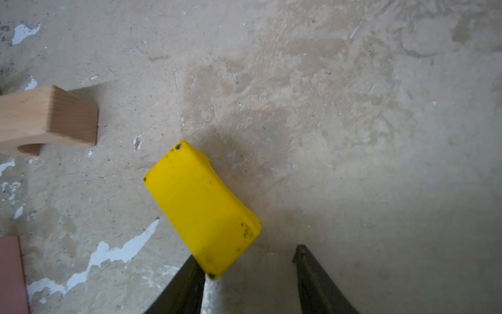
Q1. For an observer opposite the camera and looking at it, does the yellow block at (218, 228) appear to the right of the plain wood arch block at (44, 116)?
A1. no

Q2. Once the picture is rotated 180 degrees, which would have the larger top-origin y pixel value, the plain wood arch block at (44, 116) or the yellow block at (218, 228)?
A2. the plain wood arch block

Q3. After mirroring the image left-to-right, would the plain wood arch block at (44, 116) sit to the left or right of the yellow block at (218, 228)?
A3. right

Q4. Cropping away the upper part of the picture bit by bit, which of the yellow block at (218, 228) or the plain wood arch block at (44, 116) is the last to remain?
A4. the yellow block

